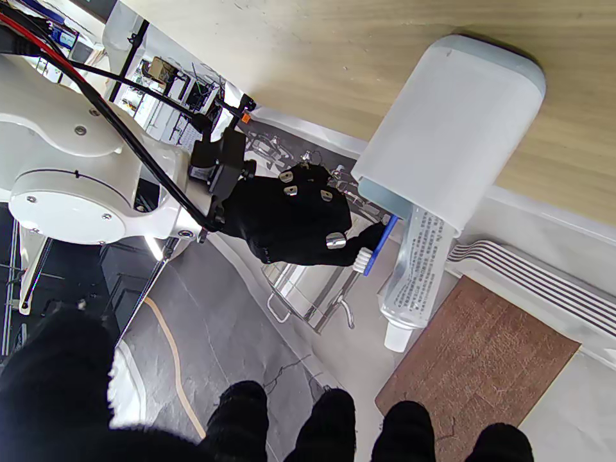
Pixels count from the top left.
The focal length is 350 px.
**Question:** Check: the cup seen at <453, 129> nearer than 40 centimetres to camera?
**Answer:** Yes

